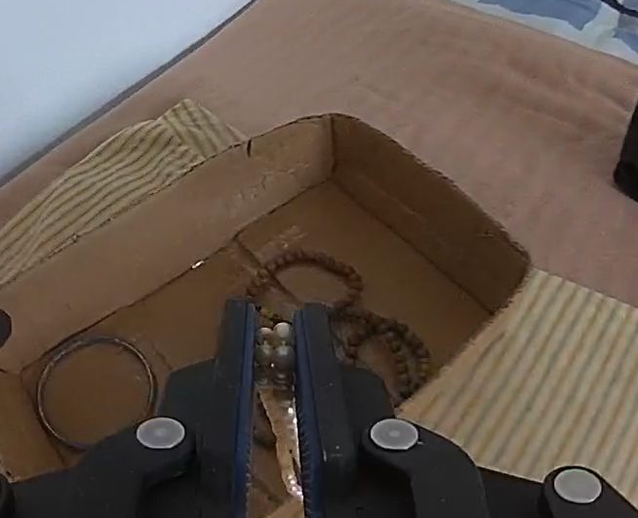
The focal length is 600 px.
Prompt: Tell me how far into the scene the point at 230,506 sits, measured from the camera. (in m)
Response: Roughly 0.072 m.

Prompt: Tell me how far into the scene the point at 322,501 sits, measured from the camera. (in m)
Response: Roughly 0.074 m.

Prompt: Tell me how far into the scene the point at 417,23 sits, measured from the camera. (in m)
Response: Roughly 0.561 m.

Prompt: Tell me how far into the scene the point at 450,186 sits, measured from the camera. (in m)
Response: Roughly 0.343 m.

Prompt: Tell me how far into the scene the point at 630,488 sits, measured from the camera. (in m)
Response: Roughly 0.281 m.

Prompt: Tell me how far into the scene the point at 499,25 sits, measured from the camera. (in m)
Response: Roughly 0.551 m.

